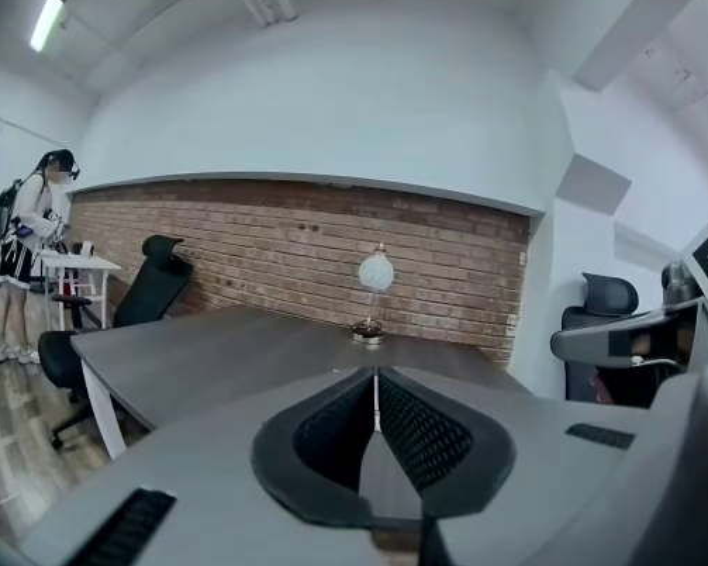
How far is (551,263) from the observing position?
26.44 inches

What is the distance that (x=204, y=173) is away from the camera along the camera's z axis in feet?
3.300

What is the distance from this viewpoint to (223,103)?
0.969 m

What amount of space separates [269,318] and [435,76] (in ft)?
4.762

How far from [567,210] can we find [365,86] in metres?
1.139

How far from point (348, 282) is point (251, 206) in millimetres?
688

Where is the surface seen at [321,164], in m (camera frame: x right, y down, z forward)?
(-0.154, -0.530, 0.869)

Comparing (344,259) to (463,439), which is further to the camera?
(344,259)

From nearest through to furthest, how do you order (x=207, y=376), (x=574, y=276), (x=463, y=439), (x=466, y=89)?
(x=463, y=439) → (x=207, y=376) → (x=574, y=276) → (x=466, y=89)

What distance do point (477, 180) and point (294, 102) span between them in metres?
1.003

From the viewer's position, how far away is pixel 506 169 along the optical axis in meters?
0.730

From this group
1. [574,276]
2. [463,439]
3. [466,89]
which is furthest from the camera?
[466,89]

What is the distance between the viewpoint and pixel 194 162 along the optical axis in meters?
1.005

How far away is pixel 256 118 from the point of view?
0.924 meters

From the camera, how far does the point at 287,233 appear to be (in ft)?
3.449

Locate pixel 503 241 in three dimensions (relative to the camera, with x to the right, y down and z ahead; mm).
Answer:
(722, -194, 873)

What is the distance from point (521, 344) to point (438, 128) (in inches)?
42.74

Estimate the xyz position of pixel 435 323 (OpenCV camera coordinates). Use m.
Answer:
(0.379, 0.193, 0.947)

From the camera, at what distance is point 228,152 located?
95.8 cm

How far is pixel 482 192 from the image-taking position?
2.487 feet

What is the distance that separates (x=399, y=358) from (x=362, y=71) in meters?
1.382

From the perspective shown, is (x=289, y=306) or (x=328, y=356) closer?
(x=328, y=356)

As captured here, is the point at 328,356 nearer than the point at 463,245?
Yes
